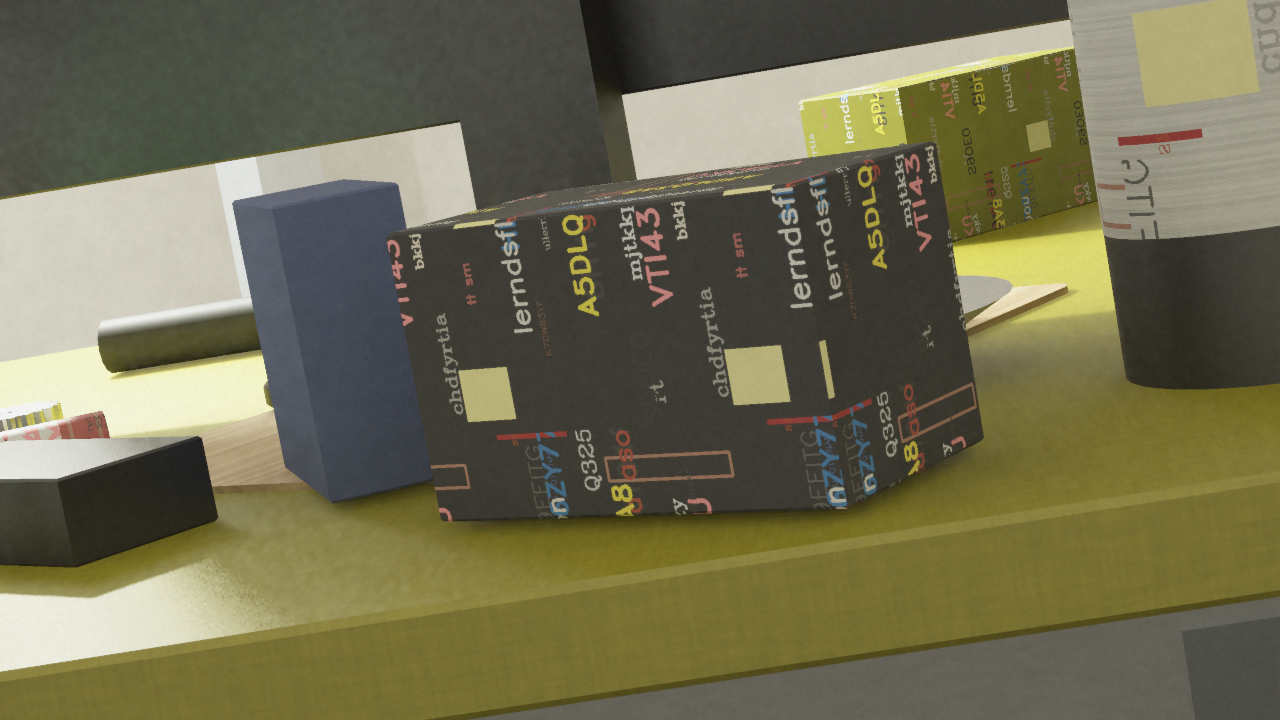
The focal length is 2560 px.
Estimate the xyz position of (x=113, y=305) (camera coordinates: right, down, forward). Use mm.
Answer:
(-904, -94, 4400)

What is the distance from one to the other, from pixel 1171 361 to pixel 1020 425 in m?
0.045

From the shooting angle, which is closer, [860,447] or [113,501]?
[860,447]

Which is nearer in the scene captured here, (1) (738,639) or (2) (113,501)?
(1) (738,639)

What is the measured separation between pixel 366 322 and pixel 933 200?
6.87 inches

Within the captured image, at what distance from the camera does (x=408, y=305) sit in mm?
646

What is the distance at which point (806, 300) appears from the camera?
576 millimetres

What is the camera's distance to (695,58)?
93.3cm

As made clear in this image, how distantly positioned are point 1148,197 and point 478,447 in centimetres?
18.4

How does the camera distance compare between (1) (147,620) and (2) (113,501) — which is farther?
(2) (113,501)

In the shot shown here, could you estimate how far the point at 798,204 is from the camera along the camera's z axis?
22.56 inches

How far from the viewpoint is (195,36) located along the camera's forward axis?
3.286 ft

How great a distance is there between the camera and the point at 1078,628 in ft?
12.709

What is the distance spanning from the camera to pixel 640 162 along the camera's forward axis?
4.960m

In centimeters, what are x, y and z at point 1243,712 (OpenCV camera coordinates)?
(62.7, 36.6, 266.4)

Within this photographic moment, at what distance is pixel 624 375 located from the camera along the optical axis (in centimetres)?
61.0

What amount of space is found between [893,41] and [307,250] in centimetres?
28.4
